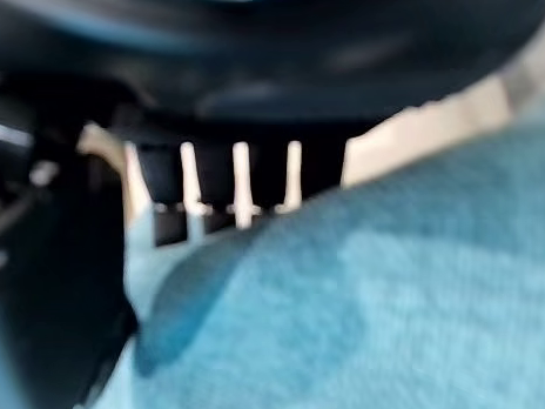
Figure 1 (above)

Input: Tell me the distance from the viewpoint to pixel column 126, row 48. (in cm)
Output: 5.1 centimeters
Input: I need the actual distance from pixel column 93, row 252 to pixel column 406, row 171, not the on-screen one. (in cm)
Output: 7.2 centimeters
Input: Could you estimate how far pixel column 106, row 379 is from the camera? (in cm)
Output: 9.1 centimeters
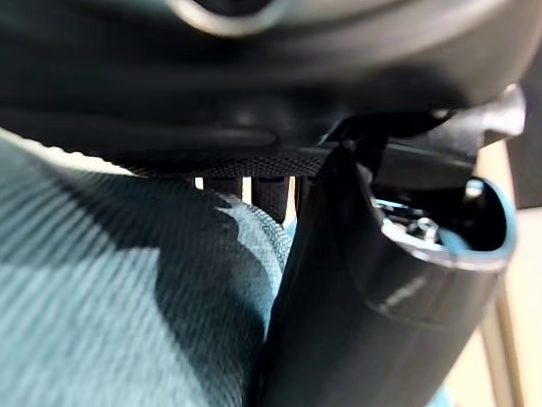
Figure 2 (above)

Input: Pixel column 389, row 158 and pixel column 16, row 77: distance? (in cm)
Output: 7.6 centimeters
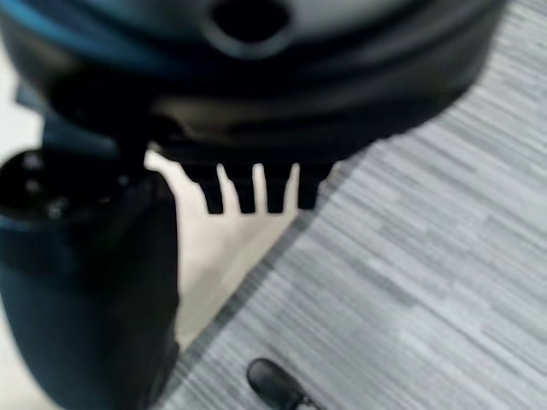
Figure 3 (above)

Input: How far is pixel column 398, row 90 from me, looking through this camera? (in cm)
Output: 5.2 centimeters
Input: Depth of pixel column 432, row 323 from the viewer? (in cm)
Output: 58.9 centimeters
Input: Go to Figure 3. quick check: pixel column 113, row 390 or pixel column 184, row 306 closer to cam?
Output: Pixel column 113, row 390
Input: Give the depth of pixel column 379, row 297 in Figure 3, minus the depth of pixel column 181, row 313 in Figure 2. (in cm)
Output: 53.3 centimeters
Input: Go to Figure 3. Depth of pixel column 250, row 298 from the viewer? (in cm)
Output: 60.9 centimeters
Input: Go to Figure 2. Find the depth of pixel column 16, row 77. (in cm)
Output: 5.4 centimeters
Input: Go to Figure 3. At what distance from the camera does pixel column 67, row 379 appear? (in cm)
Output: 7.8 centimeters
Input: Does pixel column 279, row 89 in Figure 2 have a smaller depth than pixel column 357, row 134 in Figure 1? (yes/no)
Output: Yes
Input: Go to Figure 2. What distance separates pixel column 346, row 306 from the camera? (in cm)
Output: 6.7 centimeters
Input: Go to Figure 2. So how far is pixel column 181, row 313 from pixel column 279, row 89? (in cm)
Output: 5.9 centimeters
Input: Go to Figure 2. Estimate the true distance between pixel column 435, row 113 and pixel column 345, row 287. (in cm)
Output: 4.3 centimeters
